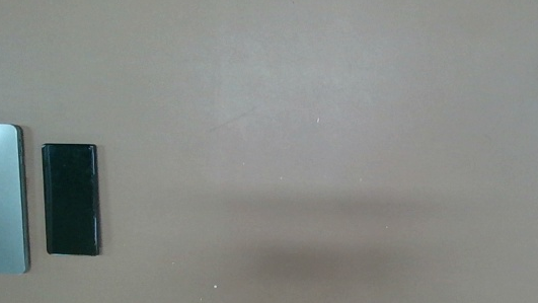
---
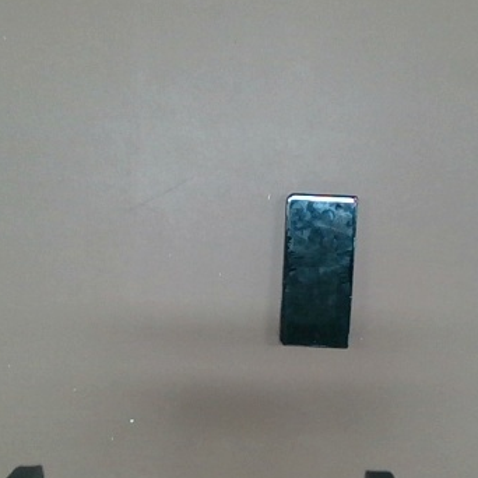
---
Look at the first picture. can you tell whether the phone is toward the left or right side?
left
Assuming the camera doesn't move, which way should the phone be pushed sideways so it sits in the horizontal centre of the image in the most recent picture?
left
